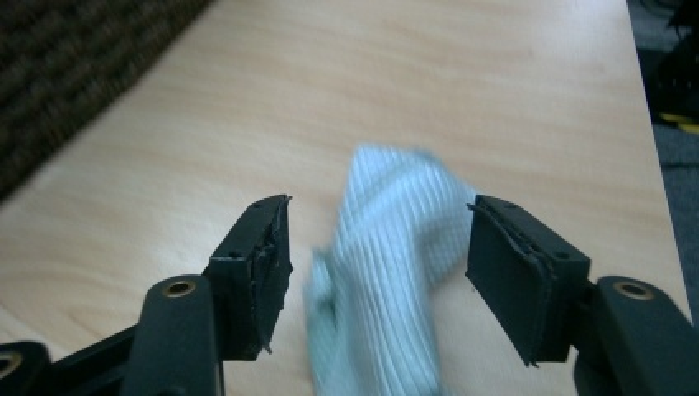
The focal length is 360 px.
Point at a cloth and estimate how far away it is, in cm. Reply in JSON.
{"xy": [399, 245], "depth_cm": 11.0}
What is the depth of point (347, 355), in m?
0.121
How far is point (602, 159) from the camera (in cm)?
18.2
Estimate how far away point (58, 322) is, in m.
0.138
